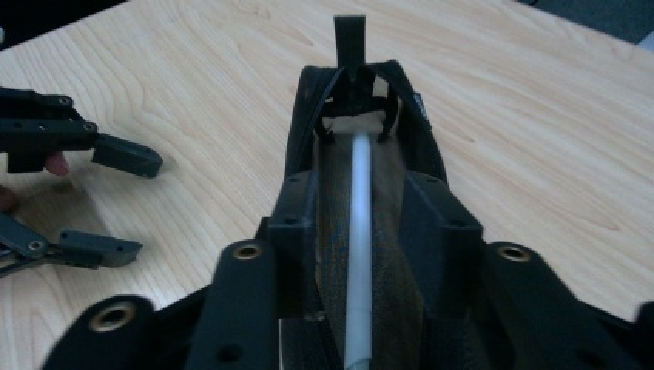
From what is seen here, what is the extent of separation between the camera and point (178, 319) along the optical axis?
0.212 feet

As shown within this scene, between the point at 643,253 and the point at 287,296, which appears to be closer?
the point at 287,296

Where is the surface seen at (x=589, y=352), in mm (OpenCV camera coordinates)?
(37, 23, 46)

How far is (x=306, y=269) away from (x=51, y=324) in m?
0.19

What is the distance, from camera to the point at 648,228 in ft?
0.64

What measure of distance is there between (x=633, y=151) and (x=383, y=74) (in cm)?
18.8

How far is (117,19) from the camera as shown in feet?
1.23

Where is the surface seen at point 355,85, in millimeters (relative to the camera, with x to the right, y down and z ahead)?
(19, -64, 218)

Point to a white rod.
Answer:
(358,202)

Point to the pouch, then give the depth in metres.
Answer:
(363,125), 0.254 metres

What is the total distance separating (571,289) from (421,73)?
0.19 metres

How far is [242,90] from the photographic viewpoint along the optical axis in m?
0.29

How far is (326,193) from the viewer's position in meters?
0.22

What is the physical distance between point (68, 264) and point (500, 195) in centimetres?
25.4

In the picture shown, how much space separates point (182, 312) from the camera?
0.214 ft

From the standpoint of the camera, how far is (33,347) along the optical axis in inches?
7.11

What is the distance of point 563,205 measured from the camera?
0.21 m

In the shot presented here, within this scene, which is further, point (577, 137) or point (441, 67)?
point (441, 67)

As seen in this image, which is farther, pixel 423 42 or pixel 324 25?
pixel 324 25
